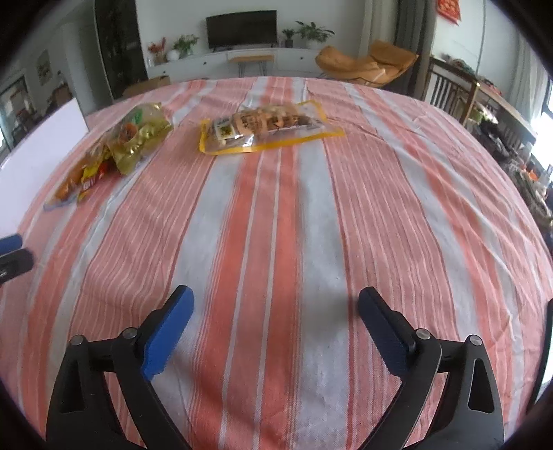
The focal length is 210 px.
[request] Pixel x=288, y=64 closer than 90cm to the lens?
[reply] No.
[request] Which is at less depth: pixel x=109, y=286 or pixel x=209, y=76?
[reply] Pixel x=109, y=286.
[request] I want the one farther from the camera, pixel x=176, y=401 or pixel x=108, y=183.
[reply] Pixel x=108, y=183.
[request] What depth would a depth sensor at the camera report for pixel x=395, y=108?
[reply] Around 32.4cm.
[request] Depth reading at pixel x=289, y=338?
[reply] Around 10.5cm.
